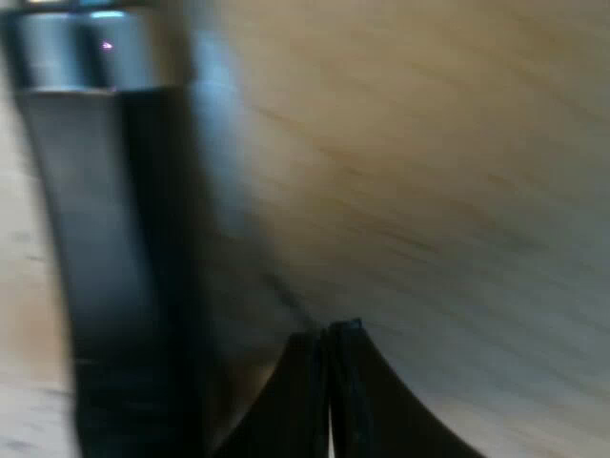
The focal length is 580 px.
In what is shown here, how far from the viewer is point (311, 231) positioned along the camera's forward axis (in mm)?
117

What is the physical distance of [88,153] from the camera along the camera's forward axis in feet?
0.29

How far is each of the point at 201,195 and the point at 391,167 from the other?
0.122 feet

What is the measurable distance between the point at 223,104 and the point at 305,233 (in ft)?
0.10

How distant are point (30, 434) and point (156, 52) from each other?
0.10 metres

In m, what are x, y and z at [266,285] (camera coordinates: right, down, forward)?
(-0.010, 0.010, 0.122)

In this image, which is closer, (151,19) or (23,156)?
(151,19)

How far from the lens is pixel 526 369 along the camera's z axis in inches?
5.11

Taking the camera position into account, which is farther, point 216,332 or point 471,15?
point 216,332

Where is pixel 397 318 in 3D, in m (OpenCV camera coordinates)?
(0.018, 0.017, 0.125)

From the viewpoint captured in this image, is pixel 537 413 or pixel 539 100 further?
pixel 537 413

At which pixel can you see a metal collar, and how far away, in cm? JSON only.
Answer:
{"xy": [95, 57], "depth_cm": 8.4}

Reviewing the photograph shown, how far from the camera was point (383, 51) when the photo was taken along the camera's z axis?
10.3cm

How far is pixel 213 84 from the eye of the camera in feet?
0.35

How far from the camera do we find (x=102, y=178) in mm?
89

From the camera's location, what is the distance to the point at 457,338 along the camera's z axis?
0.416 feet

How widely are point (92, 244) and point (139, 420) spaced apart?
3.2 centimetres

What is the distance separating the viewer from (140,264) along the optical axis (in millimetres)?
94
